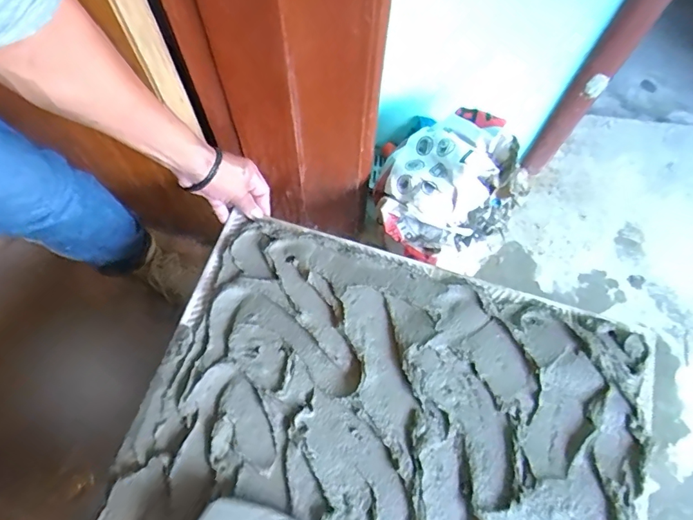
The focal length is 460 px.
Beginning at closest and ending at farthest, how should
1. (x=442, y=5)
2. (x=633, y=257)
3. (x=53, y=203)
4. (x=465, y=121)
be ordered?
1. (x=53, y=203)
2. (x=442, y=5)
3. (x=465, y=121)
4. (x=633, y=257)

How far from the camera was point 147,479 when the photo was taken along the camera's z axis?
0.524 meters

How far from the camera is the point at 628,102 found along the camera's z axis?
3.766ft

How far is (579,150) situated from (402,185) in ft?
1.720

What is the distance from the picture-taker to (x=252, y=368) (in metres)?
0.564

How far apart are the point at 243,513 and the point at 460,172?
54.3cm

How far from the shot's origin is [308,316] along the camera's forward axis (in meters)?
0.596

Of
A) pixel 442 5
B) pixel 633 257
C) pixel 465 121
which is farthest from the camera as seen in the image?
pixel 633 257

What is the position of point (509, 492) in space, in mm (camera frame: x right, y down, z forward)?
(181, 257, 511)

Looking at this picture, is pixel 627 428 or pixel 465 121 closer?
pixel 627 428

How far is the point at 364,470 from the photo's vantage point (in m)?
0.527

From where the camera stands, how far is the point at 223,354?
0.571m

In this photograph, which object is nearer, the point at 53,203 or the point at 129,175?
the point at 53,203

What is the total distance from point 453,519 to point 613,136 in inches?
35.33

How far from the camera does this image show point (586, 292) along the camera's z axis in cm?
93.3

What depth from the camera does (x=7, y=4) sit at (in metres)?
0.333

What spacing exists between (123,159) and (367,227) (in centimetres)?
50.3

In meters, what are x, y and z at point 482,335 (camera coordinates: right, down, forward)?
(0.172, 0.096, 0.583)

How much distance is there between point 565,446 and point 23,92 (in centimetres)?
65.5

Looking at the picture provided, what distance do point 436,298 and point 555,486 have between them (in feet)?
0.817

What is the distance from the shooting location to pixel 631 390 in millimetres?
561

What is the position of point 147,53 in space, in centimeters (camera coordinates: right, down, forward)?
(-23.5, -24.4, 54.4)

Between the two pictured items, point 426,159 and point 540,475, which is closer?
point 540,475
